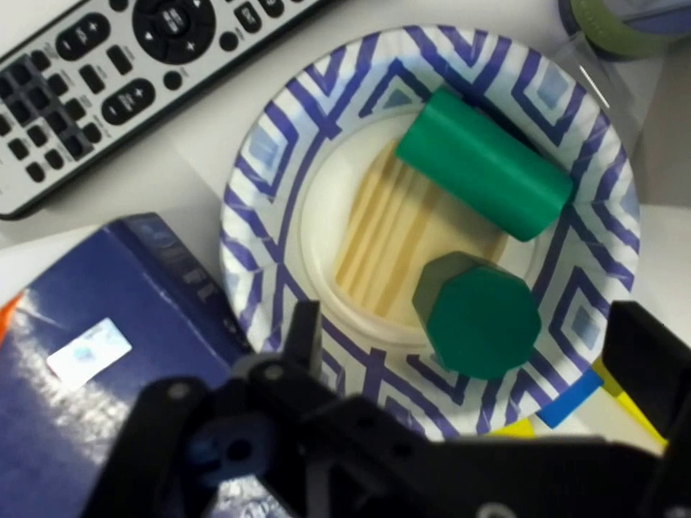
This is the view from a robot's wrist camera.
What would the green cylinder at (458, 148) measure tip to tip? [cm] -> Approx. 6.2 centimeters
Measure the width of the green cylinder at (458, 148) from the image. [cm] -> Approx. 2.8 centimeters
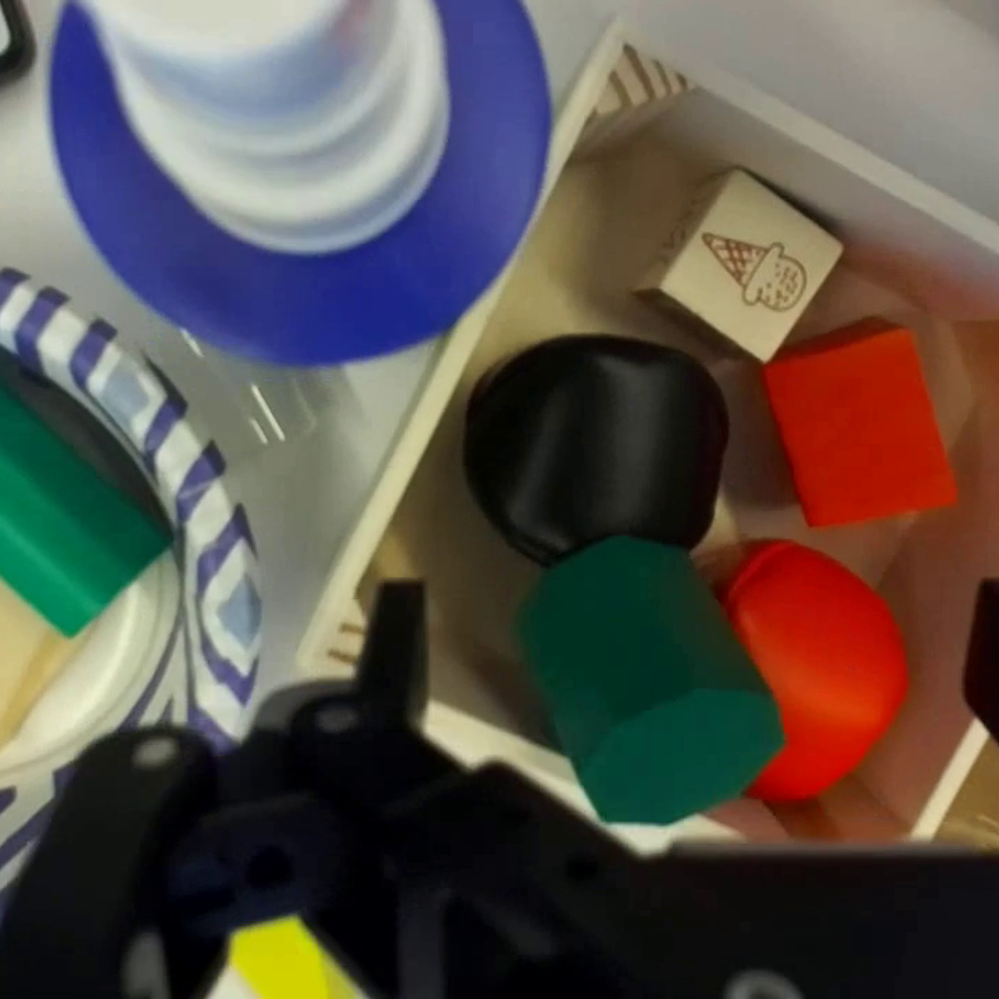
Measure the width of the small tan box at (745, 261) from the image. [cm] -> Approx. 3.3 centimeters
